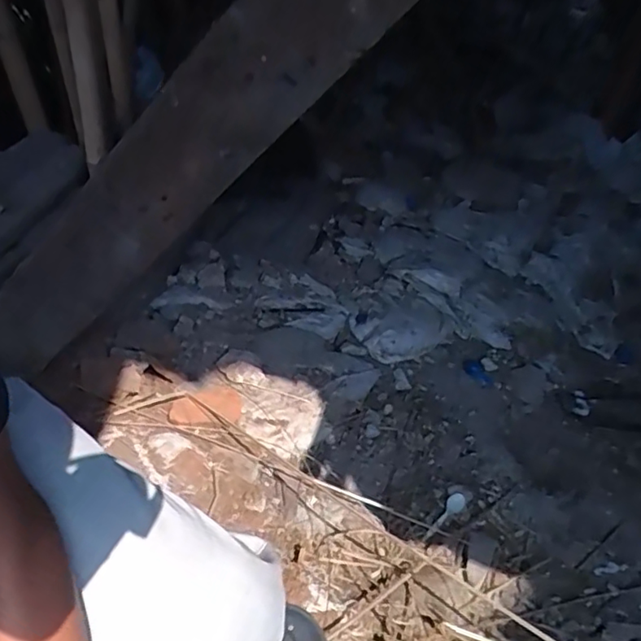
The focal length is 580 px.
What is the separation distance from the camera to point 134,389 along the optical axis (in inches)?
52.78

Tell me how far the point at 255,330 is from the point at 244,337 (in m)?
0.044

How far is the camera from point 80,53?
5.361 ft

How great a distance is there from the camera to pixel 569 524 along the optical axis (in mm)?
1362

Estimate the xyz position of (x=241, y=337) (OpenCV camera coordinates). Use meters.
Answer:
(-0.220, 0.046, 1.616)

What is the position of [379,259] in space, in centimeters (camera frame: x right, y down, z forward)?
(21.0, -21.9, 207.4)

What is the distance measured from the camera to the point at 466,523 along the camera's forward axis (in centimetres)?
132.2

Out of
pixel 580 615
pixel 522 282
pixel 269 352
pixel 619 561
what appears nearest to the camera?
pixel 580 615

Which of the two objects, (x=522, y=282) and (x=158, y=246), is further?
(x=522, y=282)

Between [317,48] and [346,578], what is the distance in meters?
0.966

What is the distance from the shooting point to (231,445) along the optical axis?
1.291 meters

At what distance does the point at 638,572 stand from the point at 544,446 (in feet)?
1.177

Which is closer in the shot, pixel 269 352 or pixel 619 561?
pixel 619 561

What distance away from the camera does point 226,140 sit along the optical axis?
900mm

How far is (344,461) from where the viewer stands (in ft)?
4.699

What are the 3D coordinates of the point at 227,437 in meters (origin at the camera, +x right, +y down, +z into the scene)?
(-0.208, 0.260, 1.298)

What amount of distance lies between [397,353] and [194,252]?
75.2cm

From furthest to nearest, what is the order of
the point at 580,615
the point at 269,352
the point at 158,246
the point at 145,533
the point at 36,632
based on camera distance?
the point at 269,352 → the point at 580,615 → the point at 158,246 → the point at 145,533 → the point at 36,632

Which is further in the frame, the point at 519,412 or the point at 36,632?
the point at 519,412

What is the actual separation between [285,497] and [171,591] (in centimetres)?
94.5

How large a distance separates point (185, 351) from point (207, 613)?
3.899 ft

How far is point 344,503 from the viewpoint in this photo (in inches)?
52.08

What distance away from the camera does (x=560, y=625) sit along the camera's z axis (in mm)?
1169
